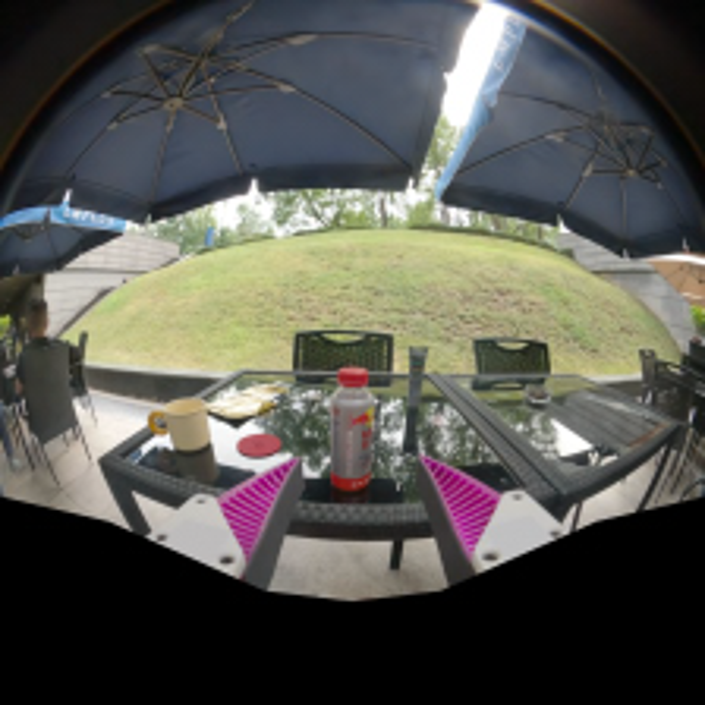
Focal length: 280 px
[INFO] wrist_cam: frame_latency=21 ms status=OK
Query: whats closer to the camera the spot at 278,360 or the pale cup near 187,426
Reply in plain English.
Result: When the spot at 278,360 and the pale cup near 187,426 are compared by distance to the camera, the closer is the pale cup near 187,426.
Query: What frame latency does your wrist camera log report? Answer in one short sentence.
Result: The log reports a frame latency of 21 ms.
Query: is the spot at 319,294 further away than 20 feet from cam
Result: Nope
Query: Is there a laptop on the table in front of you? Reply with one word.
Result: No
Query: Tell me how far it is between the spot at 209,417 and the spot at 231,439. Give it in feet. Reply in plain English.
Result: The Euclidean distance from the spot at 209,417 to the spot at 231,439 measures 0.5 feet.
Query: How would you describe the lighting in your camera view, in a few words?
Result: Natural daylight, shaded under the umbrellas
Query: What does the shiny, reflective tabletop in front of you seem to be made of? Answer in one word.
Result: Glass
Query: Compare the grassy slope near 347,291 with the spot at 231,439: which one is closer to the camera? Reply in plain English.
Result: The grassy slope near 347,291 and the spot at 231,439 differ in depth, and the closer of them is the spot at 231,439.
